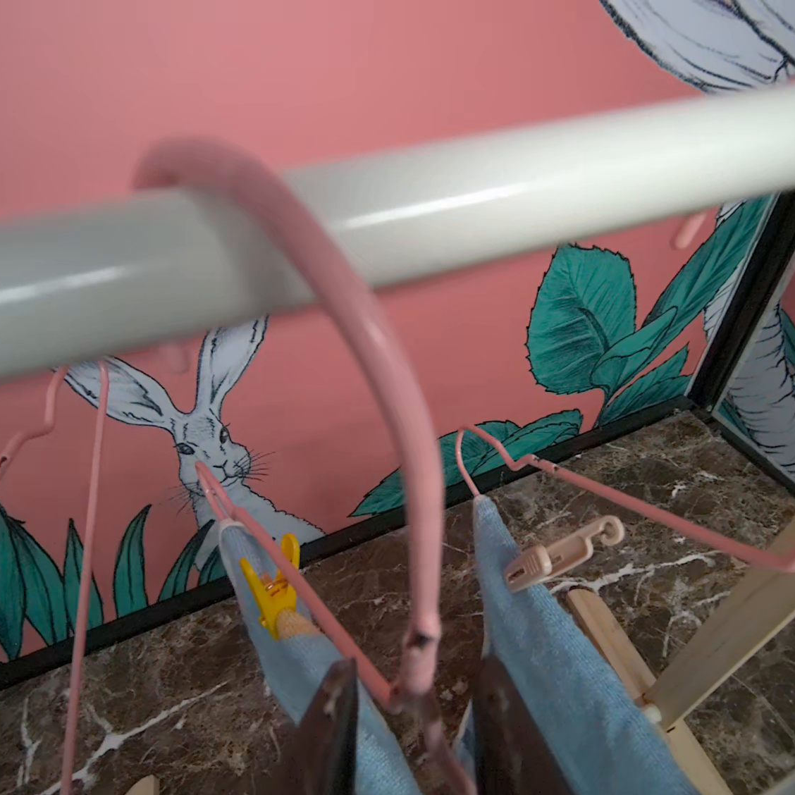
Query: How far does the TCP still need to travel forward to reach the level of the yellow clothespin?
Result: Approx. 10.8 cm.
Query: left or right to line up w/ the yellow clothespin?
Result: Left for the yellow clothespin.
